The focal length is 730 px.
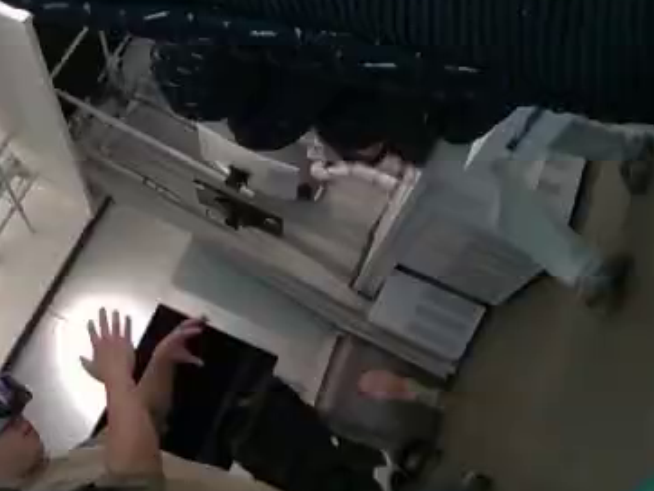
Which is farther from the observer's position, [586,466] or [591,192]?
[591,192]

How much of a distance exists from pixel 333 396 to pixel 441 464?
28.43 inches

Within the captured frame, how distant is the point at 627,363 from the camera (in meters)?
2.243

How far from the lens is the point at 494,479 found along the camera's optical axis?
2910mm

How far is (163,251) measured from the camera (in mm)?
4248

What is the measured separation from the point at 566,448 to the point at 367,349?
183.2 centimetres

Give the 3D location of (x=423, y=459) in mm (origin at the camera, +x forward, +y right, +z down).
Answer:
(3861, 493, 1106)

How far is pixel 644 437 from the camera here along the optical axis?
198.4cm

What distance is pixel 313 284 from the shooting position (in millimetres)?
4079

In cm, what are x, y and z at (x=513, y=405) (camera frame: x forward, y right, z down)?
(303.0, 74.9, 64.3)

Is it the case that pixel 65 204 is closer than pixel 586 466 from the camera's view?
No

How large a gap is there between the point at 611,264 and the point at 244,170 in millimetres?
1912

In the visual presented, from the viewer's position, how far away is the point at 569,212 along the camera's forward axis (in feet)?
10.949

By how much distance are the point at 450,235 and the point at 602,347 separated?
1.093 metres

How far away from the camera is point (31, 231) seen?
4215 millimetres

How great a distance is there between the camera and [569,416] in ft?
8.150

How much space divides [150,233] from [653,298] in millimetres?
2861

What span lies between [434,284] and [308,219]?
78.7cm

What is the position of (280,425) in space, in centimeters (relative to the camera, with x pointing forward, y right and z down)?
(269.5, -17.4, 65.9)

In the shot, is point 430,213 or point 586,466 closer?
point 586,466

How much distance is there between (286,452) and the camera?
2.667 metres
